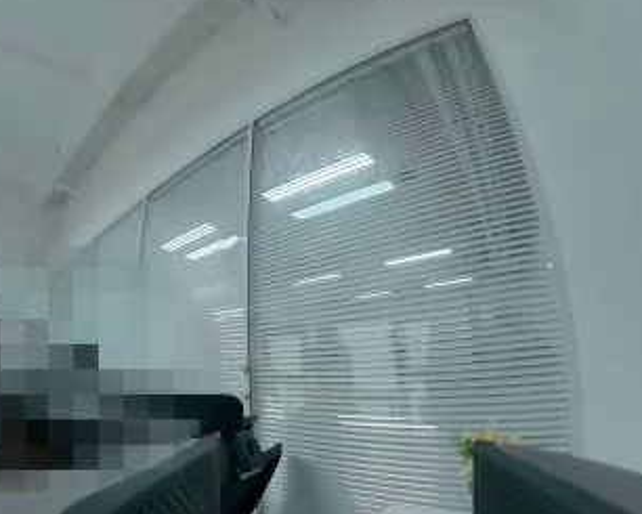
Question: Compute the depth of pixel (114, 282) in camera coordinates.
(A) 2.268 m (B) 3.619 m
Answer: A

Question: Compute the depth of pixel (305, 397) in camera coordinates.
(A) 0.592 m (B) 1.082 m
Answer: B

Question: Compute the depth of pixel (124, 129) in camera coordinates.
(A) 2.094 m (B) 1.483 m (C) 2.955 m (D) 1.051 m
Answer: C

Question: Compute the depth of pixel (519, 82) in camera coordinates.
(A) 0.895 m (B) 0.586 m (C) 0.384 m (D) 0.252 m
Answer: A

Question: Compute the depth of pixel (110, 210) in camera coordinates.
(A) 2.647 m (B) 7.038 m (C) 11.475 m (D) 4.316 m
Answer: A

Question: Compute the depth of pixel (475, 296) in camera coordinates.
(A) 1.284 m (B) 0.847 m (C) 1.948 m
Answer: B

